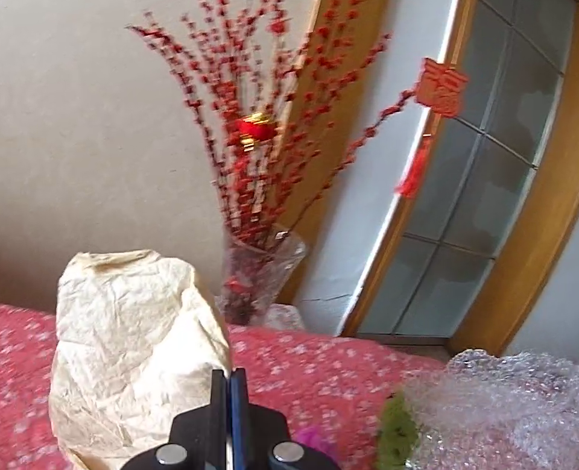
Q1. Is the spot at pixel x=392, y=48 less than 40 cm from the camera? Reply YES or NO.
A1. NO

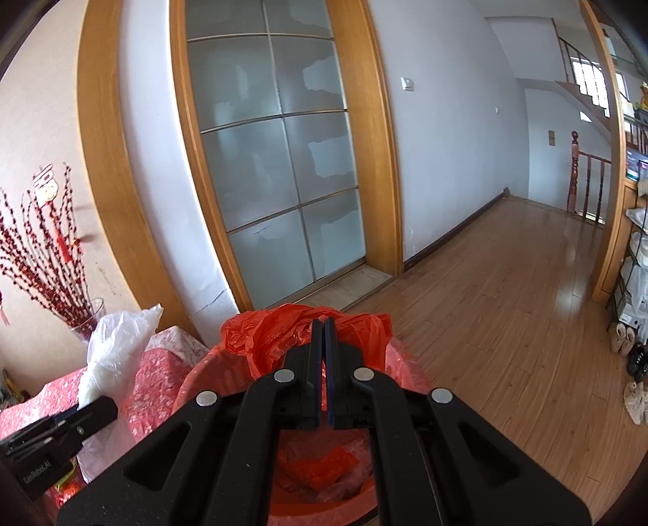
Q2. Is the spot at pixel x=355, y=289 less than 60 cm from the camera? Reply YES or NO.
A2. NO

